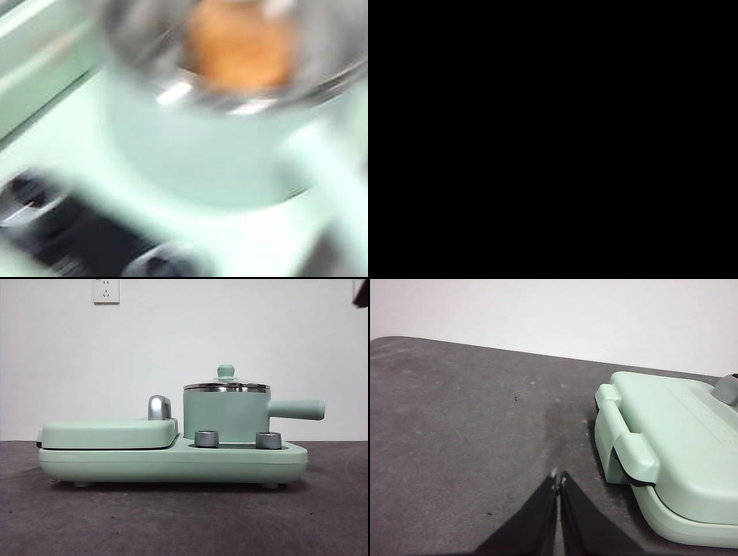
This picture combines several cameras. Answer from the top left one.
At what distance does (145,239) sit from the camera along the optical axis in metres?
0.327

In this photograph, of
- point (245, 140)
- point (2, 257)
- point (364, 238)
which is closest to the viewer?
point (364, 238)

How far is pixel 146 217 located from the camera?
33.9 centimetres

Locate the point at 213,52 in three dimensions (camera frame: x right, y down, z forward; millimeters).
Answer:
(15, -45, 318)

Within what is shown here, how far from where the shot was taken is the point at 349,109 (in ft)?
1.041

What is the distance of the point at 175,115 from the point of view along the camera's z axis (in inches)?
11.45

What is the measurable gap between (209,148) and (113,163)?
0.082 metres

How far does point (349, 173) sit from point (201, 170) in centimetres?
8.1

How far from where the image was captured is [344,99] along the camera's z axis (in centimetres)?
30.2

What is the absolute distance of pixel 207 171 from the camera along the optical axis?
0.317 meters

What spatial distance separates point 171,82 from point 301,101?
6.1 cm

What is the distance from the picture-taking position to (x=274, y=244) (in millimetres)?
326

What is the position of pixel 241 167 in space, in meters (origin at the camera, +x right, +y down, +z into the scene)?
(0.030, 0.015, 0.310)

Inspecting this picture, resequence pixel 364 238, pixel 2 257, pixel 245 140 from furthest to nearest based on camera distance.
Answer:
pixel 2 257 → pixel 245 140 → pixel 364 238

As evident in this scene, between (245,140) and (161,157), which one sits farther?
(161,157)

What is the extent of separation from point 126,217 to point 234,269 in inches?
2.66

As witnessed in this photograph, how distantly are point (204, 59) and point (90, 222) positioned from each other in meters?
0.107

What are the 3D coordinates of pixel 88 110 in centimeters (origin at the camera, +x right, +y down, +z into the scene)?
(-5.8, -1.7, 38.9)

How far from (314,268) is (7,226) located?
186mm

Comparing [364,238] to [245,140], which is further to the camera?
[245,140]

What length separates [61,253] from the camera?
322mm

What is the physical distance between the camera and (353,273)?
0.375 m
